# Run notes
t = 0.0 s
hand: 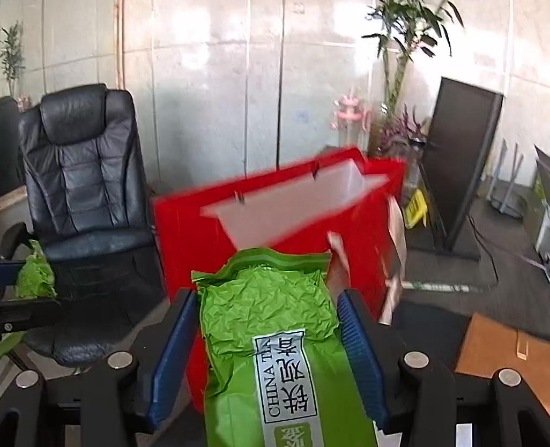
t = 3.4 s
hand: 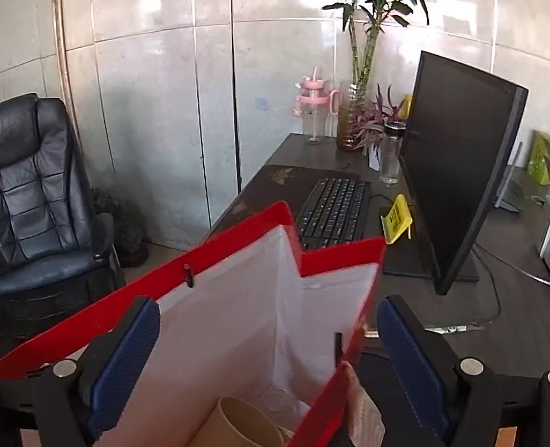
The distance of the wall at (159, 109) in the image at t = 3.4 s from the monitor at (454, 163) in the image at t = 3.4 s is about 1.36 meters.
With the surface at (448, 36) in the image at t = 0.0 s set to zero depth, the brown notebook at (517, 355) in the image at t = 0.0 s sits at -0.67 meters.
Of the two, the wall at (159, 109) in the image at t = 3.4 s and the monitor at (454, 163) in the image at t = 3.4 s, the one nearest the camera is the monitor.
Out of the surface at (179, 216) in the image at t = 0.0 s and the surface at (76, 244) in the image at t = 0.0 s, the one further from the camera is the surface at (76, 244) in the image at t = 0.0 s.
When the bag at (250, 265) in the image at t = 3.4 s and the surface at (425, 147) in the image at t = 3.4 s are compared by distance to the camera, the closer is the bag at (250, 265) in the image at t = 3.4 s.
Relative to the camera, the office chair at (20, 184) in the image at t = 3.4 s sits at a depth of 0.91 meters.
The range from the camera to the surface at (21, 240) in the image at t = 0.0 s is 0.96 meters.
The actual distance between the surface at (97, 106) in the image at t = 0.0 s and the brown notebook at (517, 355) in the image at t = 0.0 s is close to 1.40 meters.
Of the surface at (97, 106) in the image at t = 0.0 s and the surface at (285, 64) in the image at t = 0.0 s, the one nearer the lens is the surface at (97, 106) in the image at t = 0.0 s.
